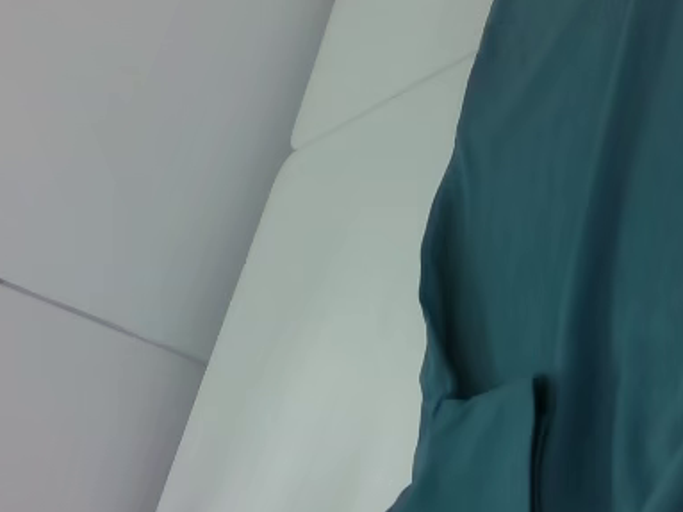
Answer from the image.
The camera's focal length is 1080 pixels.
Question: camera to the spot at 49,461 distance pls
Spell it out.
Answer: ninety-nine centimetres

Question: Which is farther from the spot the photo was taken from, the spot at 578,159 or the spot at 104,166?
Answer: the spot at 104,166

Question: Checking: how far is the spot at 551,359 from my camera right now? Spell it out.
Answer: fifty centimetres

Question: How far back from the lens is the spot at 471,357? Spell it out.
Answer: fifty-seven centimetres

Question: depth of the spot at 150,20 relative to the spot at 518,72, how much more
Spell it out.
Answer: thirty-nine centimetres

